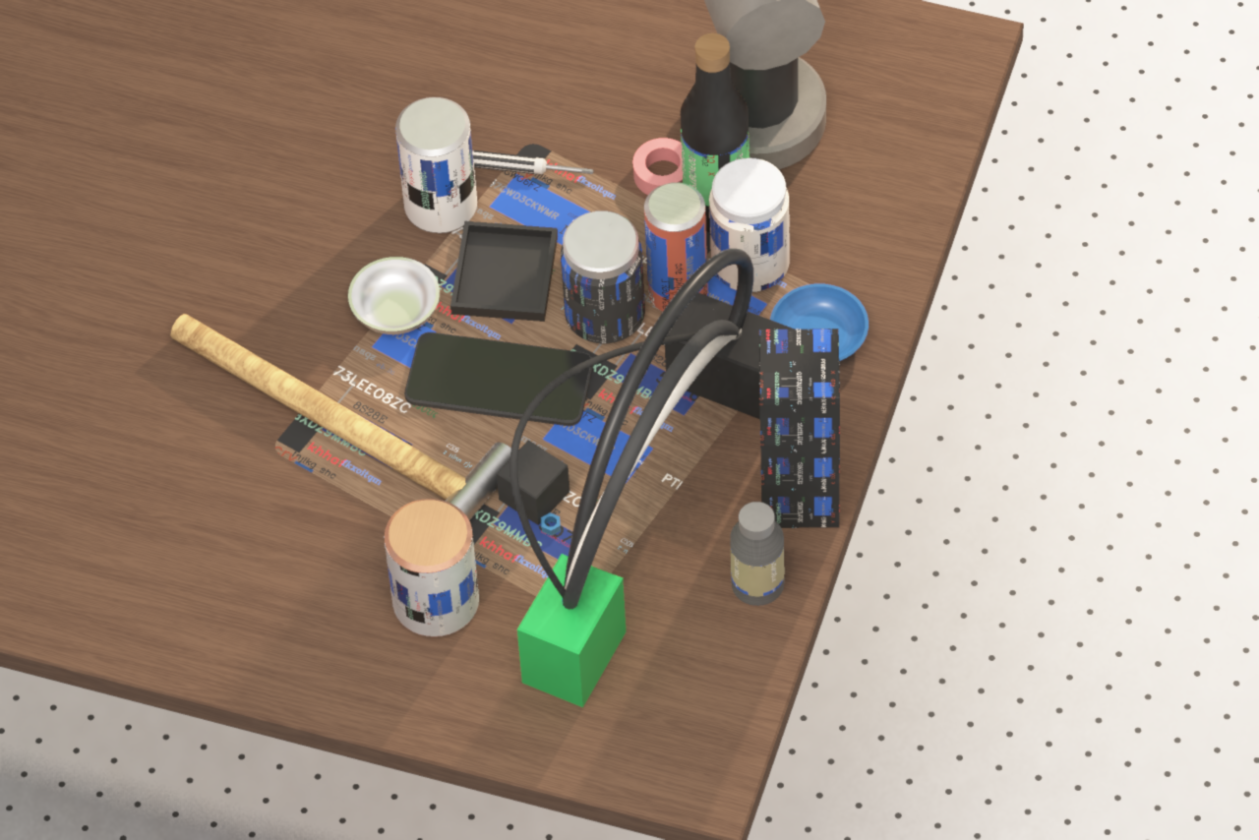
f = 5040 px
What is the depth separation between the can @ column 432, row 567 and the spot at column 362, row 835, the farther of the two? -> Approx. 0.73 meters
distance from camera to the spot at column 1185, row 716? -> Approx. 4.99 meters
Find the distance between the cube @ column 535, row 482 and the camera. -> Approx. 4.33 meters
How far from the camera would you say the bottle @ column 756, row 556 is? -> Approx. 4.25 meters
